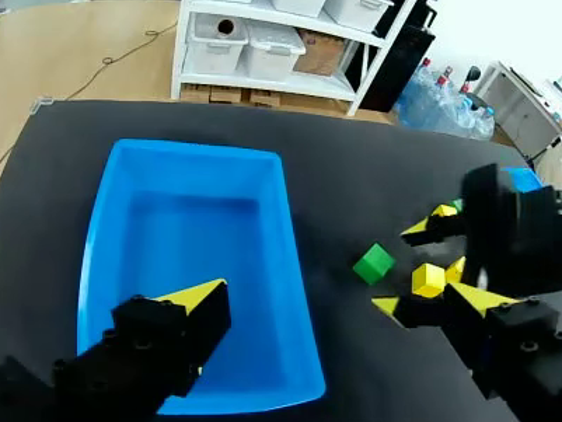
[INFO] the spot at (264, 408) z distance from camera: 16.1cm
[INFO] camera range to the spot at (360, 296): 30.6cm
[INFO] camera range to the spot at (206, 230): 30.3cm
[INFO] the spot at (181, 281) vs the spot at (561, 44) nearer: the spot at (181, 281)
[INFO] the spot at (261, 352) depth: 24.7cm
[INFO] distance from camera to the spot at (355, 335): 27.7cm
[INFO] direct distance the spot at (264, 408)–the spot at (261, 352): 8.6cm
